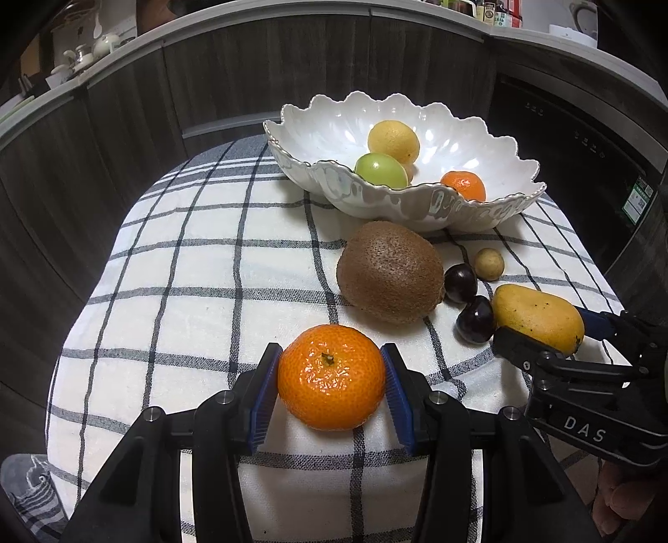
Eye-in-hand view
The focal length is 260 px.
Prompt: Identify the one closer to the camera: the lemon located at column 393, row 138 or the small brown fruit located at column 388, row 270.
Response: The small brown fruit

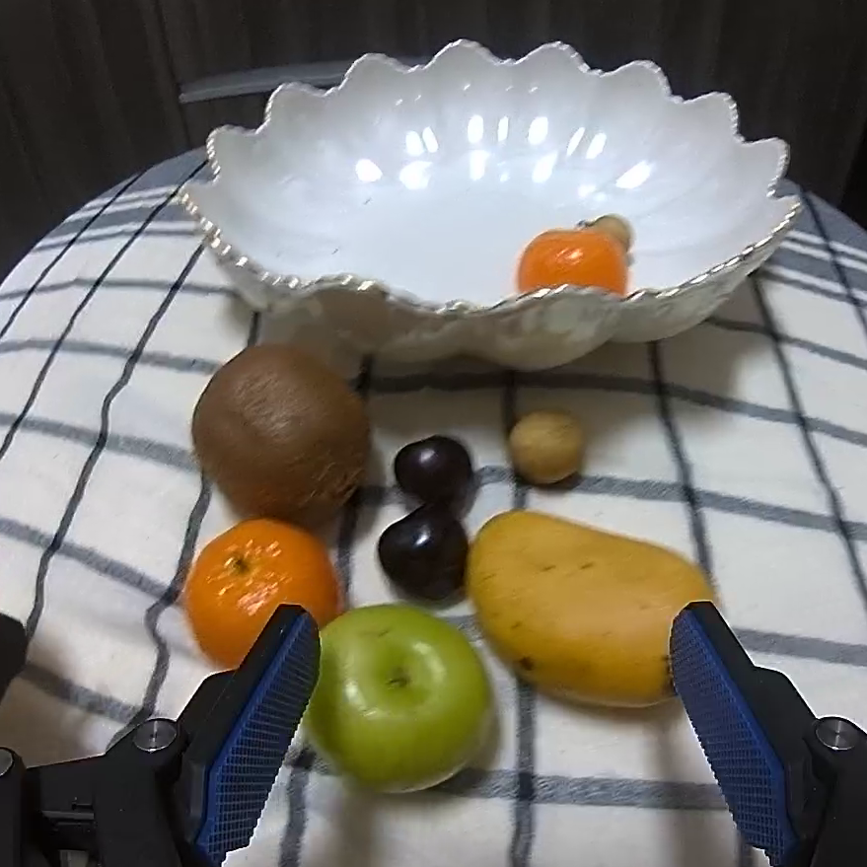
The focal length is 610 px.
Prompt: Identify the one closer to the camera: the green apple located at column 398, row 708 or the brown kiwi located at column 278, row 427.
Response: The green apple

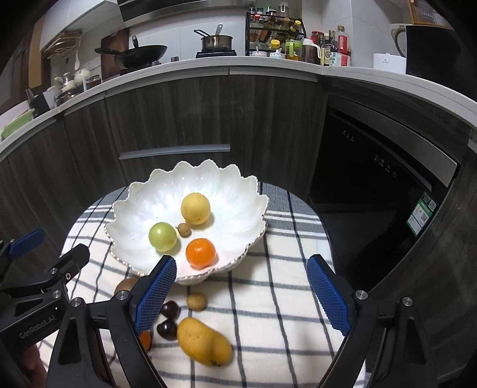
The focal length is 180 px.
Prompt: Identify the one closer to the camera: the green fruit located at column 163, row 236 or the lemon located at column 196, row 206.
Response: The green fruit

